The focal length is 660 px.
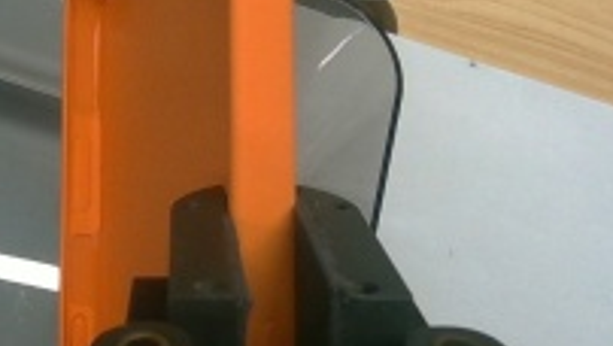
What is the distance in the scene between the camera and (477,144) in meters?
0.29

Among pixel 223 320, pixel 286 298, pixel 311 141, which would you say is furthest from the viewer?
pixel 311 141

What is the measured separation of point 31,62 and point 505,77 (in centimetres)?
19.7

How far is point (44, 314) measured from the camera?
20.6 cm

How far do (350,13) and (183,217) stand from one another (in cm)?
21.4

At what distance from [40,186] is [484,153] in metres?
0.18

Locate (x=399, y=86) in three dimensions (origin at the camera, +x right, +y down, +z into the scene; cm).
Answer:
(3.6, -3.4, 27.7)

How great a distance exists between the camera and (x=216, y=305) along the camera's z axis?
0.07m

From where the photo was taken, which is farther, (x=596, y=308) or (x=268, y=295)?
(x=596, y=308)

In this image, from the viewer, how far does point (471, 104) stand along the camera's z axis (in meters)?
0.29

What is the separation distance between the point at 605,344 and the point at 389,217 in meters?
0.10

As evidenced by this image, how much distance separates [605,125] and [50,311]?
245mm

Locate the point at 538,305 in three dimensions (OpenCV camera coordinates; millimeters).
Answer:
(88, 52, 269)

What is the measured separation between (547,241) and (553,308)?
0.088ft

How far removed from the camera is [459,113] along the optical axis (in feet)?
0.95

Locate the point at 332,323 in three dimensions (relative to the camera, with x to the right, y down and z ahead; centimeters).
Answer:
(0.3, 1.7, 7.5)

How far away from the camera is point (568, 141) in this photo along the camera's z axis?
301 mm

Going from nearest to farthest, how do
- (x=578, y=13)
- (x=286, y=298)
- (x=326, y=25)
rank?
(x=286, y=298) < (x=326, y=25) < (x=578, y=13)

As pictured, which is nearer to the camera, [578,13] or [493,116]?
[493,116]

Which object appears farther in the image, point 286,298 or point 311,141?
point 311,141

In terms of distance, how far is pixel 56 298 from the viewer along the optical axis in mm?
210

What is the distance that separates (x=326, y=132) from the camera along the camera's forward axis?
266mm

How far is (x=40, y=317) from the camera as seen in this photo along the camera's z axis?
0.21 metres
